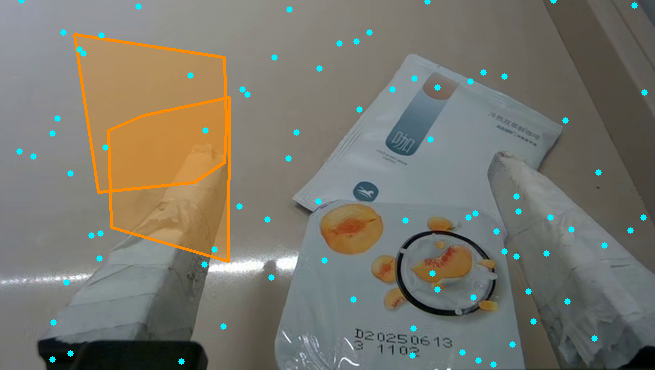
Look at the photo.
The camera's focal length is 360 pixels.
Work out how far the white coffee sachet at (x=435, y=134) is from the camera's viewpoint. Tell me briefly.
I'd estimate 20.5 centimetres.
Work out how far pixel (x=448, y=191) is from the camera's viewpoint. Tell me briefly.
18.8 centimetres.
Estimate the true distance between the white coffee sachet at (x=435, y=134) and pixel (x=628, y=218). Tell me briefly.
roughly 10.6 centimetres
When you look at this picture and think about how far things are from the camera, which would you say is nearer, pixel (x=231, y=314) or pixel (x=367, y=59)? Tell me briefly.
Pixel (x=231, y=314), it seems.
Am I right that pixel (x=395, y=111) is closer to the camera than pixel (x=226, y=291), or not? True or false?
false
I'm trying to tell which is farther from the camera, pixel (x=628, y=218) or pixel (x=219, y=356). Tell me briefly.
Pixel (x=628, y=218), by depth.
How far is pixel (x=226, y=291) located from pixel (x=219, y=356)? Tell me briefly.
Just about 2.8 centimetres.
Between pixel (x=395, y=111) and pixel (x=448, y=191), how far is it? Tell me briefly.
roughly 5.7 centimetres
